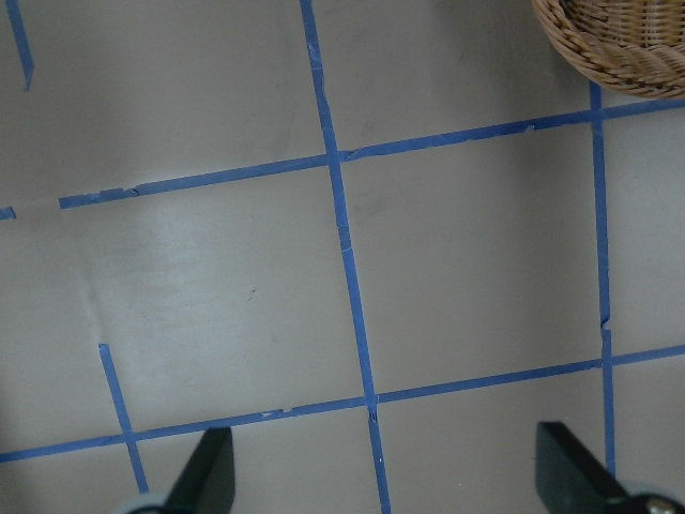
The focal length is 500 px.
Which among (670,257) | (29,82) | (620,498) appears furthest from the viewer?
(670,257)

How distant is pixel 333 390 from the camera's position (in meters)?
0.492

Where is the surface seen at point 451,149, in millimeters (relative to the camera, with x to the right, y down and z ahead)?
(95, -96, 443)

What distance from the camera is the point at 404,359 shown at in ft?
1.597

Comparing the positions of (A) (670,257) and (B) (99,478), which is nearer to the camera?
(A) (670,257)

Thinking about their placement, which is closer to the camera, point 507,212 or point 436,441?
point 507,212

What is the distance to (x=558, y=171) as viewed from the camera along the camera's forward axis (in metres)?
0.449

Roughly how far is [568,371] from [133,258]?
1.421 ft

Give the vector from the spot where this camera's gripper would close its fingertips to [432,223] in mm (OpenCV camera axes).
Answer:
(69, -89, 297)

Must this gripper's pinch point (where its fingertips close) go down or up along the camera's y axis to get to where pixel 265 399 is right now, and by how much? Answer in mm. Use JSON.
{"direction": "down", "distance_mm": 84}

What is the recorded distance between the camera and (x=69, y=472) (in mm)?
507

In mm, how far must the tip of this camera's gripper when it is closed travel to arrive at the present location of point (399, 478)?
398

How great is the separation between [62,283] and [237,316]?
164mm

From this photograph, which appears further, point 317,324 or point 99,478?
point 99,478

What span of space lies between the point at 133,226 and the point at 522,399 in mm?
411

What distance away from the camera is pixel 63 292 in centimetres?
46.5

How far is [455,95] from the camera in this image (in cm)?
43.3

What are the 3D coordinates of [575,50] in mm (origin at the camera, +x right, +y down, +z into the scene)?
(169, -151, 364)

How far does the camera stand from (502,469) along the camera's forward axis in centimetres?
51.7

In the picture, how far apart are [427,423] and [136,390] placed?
11.44 inches

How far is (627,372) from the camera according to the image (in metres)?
0.495

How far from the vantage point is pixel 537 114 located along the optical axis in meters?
0.438

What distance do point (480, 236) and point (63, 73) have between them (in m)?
0.391

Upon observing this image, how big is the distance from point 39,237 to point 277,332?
0.768ft

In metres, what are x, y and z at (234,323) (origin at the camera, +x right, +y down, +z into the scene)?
(-0.105, 0.064, 0.475)

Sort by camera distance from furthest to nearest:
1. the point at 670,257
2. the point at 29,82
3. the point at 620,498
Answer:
1. the point at 670,257
2. the point at 29,82
3. the point at 620,498

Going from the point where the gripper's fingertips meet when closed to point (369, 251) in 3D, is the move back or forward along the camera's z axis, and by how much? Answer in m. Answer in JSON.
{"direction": "forward", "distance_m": 0.302}
